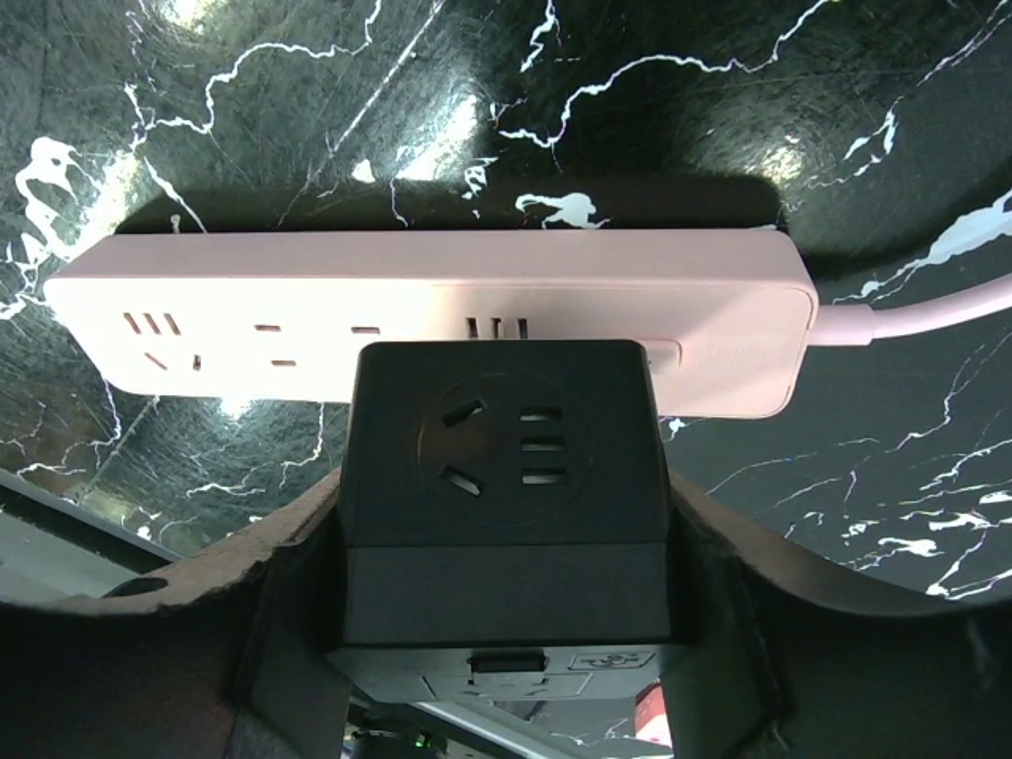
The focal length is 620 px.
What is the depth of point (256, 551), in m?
0.088
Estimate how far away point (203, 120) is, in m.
0.158
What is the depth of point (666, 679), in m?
0.114
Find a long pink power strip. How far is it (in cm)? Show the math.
Location: (177, 315)
Endpoints: (58, 317), (811, 324)
Span in pixels = √((811 − 58)² + (324 − 317)²) = 753 px
True span ≈ 20.1 cm
Distance = focal length × true span ÷ span in pixels = 620 × 20.1 ÷ 753 = 16.5 cm
